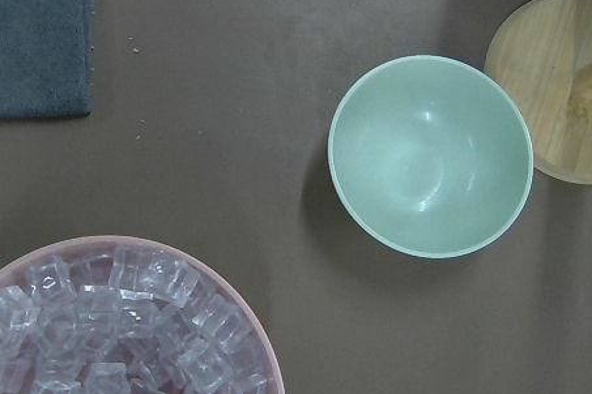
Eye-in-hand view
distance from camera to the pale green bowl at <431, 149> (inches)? 17.4 inches.
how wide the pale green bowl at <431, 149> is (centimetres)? 13.4 centimetres.
